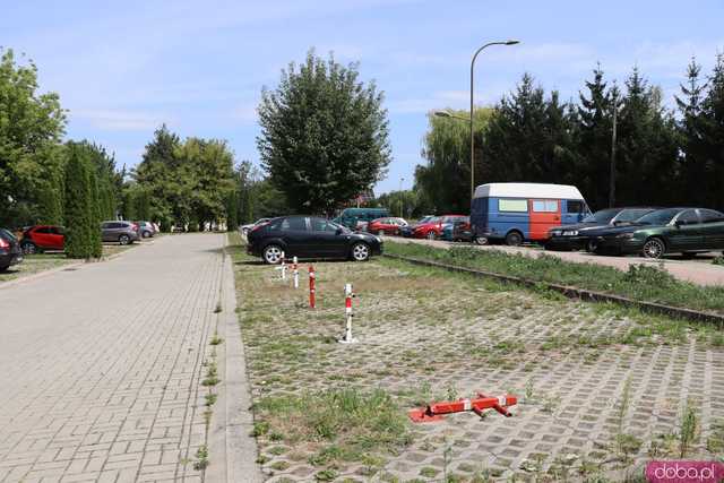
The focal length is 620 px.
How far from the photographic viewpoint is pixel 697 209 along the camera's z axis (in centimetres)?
1867

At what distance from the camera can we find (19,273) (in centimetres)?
1988

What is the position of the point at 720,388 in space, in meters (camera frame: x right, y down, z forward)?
(2.99, 1.23, 5.19)

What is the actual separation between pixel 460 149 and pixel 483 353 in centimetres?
4415

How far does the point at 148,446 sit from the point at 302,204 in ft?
82.4

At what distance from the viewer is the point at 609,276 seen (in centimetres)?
1191

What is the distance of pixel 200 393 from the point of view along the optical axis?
5566mm

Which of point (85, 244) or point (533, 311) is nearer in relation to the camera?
point (533, 311)

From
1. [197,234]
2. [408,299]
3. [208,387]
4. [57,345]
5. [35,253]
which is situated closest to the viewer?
[208,387]

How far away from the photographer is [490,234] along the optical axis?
91.0ft

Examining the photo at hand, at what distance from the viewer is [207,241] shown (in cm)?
4603

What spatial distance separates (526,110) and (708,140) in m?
15.6

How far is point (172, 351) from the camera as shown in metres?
7.50

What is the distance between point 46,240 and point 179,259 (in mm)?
10764

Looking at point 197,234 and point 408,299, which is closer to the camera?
point 408,299

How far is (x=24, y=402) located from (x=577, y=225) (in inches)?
810

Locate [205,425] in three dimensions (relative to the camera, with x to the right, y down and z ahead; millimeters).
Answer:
(-1164, 1370, 4617)

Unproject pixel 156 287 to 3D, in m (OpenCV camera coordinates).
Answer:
(-4.92, 1.11, 14.91)

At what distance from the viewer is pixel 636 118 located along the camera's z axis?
32.8 m

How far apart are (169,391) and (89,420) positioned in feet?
2.80

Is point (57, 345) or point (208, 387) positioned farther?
point (57, 345)

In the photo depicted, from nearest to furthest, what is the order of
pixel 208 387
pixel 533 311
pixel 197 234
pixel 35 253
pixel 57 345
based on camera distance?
1. pixel 208 387
2. pixel 57 345
3. pixel 533 311
4. pixel 35 253
5. pixel 197 234

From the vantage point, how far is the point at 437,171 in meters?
50.5
